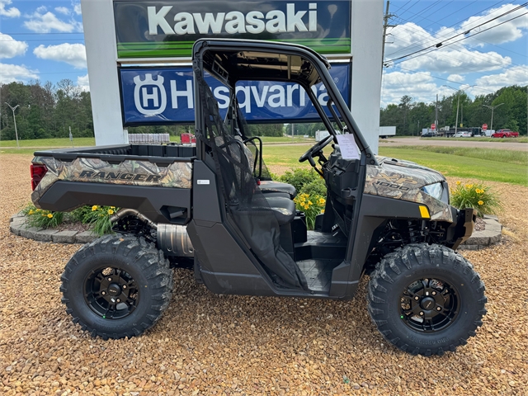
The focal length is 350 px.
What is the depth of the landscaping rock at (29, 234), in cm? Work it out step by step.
Edges: (18, 234), (41, 239)
True size ≈ 32.5 cm
Size in the image = sqrt((41 - 18)^2 + (239 - 234)^2) = 24 px
Depth = focal length * true size / size in the image = 350 * 32.5 / 24 = 474.0 cm
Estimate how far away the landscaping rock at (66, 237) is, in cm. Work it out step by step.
Edges: (52, 236), (75, 237)
True size ≈ 31.6 cm
Size in the image = sqrt((75 - 52)^2 + (237 - 236)^2) = 23 px
Depth = focal length * true size / size in the image = 350 * 31.6 / 23 = 480.9 cm
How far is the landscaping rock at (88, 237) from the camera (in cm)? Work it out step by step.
Edges: (75, 242), (97, 235)
True size ≈ 30.2 cm
Size in the image = sqrt((97 - 75)^2 + (242 - 235)^2) = 23 px
Depth = focal length * true size / size in the image = 350 * 30.2 / 23 = 459.6 cm
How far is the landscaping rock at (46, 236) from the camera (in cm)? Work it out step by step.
Edges: (34, 232), (55, 232)
True size ≈ 28.8 cm
Size in the image = 55 - 34 = 21 px
Depth = focal length * true size / size in the image = 350 * 28.8 / 21 = 480.0 cm
